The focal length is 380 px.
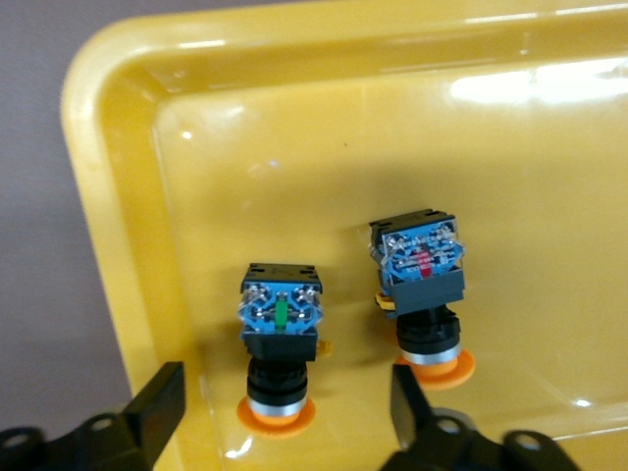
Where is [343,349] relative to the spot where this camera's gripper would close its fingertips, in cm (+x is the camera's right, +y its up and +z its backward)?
(2.6, -0.1, -4.2)

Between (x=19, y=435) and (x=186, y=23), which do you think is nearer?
(x=19, y=435)

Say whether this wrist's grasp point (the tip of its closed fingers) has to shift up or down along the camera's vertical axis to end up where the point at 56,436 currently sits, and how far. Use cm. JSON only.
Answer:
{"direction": "down", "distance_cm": 4.9}

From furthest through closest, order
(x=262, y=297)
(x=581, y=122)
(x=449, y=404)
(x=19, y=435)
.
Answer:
1. (x=449, y=404)
2. (x=581, y=122)
3. (x=262, y=297)
4. (x=19, y=435)

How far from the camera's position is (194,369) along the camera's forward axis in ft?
0.637

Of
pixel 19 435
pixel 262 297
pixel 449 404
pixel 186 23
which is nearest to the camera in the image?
pixel 19 435

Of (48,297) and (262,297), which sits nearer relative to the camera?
(262,297)

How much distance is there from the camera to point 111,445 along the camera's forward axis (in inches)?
3.89

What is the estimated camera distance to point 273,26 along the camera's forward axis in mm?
139

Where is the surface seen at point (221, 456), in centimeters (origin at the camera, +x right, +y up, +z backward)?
(-5.4, -12.4, -21.2)

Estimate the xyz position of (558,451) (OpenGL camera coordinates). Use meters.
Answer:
(0.062, -0.055, -0.096)

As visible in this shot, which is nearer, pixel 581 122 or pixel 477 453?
pixel 477 453

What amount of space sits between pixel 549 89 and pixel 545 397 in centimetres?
17.4

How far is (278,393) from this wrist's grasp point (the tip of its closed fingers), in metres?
0.014

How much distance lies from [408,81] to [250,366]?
15.2 cm

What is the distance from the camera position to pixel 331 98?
0.576 feet

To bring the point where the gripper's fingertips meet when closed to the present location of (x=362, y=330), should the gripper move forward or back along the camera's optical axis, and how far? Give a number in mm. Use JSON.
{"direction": "forward", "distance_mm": 40}

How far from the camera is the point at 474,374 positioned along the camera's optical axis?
0.216 meters

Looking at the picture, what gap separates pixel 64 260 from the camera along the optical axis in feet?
0.604

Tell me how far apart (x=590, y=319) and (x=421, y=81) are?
0.539 feet

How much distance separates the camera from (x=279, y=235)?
0.188m

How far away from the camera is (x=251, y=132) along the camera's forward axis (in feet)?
0.578

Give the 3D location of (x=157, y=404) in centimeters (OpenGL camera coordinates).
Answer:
(-5.2, -5.5, -12.3)

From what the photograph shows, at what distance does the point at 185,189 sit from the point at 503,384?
0.206m

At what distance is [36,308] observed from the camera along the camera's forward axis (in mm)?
189

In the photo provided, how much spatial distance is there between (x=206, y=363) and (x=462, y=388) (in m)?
0.145

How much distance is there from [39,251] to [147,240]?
0.207 ft
